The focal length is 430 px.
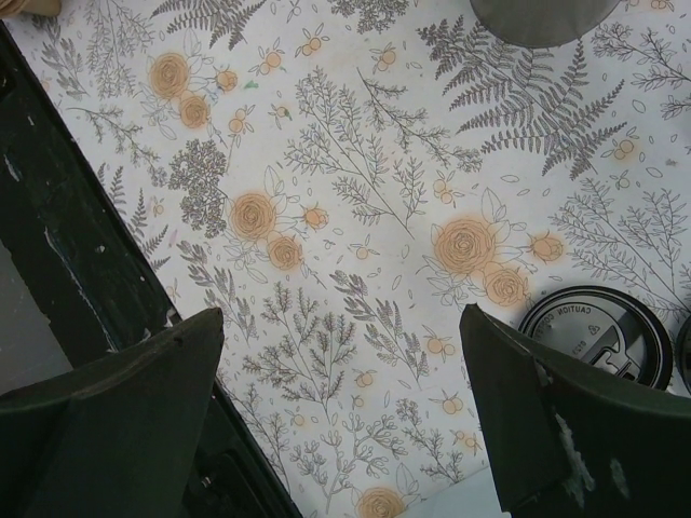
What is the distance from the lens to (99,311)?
1.306ft

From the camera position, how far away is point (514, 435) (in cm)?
10.3

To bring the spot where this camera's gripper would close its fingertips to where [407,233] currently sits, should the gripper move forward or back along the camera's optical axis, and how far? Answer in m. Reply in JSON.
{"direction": "forward", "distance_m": 0.172}

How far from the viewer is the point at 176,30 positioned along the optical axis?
0.363 m

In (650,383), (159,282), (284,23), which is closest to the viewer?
(650,383)

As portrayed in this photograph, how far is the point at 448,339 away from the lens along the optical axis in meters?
0.317

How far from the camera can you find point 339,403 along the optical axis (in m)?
0.342

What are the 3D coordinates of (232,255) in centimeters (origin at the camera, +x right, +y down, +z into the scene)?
(-9.6, -0.7, 35.9)

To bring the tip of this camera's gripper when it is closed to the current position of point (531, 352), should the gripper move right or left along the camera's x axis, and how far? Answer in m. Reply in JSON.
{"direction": "right", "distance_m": 0.046}

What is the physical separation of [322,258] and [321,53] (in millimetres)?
161

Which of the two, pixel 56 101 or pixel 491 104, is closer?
pixel 491 104

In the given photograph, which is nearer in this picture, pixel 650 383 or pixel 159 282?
pixel 650 383

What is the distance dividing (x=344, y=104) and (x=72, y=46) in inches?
10.74

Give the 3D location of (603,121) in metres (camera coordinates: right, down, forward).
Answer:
(0.174, -0.096, 0.284)

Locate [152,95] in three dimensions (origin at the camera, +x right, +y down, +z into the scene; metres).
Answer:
(-0.171, -0.149, 0.372)

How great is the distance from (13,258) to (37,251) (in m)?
0.032

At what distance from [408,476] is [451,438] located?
0.155 ft

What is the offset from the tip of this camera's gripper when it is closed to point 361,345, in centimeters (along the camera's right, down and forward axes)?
(1.3, 4.6, 18.5)

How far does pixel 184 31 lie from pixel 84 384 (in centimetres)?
36.9

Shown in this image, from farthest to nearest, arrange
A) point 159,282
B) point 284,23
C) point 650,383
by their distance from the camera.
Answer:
point 159,282 > point 284,23 > point 650,383

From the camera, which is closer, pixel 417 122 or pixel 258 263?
pixel 417 122

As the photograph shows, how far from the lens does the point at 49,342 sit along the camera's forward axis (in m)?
0.414

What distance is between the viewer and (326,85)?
33.2 cm

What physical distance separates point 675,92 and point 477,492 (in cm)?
30.3

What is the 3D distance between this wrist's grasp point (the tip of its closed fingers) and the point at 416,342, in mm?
187

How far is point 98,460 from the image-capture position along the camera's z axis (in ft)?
0.246

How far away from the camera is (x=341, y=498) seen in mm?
345
